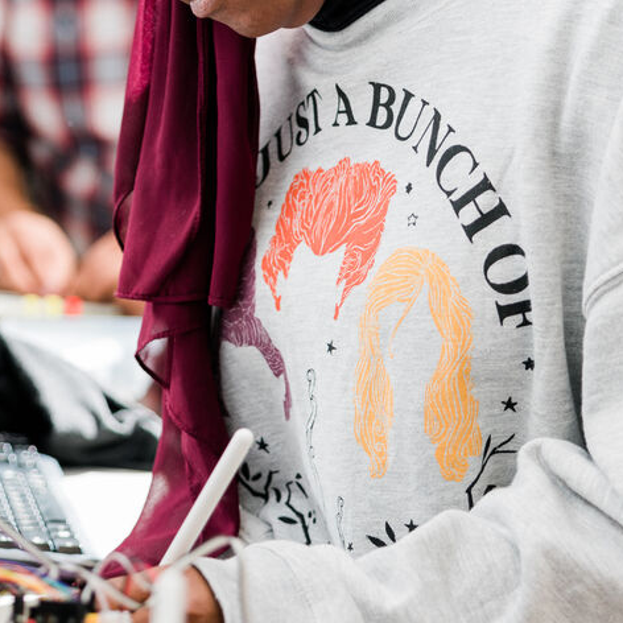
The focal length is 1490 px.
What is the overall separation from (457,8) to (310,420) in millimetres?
307

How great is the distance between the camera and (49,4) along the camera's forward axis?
2.82 meters

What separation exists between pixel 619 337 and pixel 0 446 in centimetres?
78

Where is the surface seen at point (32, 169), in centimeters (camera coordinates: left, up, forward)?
(55, 28, 291)

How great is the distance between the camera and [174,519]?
116 cm

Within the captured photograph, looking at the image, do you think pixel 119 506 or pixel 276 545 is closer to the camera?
pixel 276 545

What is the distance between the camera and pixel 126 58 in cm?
283

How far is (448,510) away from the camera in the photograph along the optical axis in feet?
3.12

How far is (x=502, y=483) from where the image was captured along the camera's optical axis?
0.99 metres

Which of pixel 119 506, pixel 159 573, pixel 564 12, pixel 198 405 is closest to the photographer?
pixel 159 573

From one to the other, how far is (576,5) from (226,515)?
0.46 metres

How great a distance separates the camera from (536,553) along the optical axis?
839 mm

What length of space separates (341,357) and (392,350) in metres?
0.05

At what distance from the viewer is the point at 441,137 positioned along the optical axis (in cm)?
99

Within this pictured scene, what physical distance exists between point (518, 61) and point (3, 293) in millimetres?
1408

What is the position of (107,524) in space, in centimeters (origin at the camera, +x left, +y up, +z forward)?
(18, -19, 131)

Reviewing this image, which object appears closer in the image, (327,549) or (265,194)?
(327,549)

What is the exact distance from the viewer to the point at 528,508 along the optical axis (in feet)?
2.84

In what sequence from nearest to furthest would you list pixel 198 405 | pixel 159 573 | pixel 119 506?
1. pixel 159 573
2. pixel 198 405
3. pixel 119 506

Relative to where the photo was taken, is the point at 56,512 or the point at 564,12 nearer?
the point at 564,12

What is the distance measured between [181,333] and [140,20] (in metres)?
0.27

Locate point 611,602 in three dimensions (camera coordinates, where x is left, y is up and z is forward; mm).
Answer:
(-164, -159, 840)

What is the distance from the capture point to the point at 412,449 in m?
0.99
